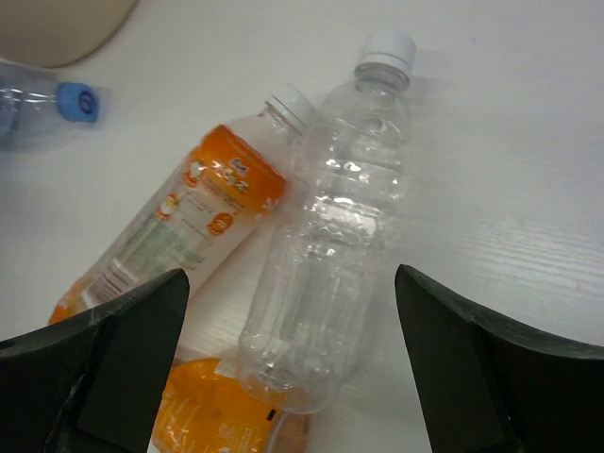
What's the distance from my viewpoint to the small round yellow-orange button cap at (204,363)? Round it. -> not in the image
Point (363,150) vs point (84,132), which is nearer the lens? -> point (363,150)
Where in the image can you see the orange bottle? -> (184,231)
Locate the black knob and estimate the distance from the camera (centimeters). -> not in this picture
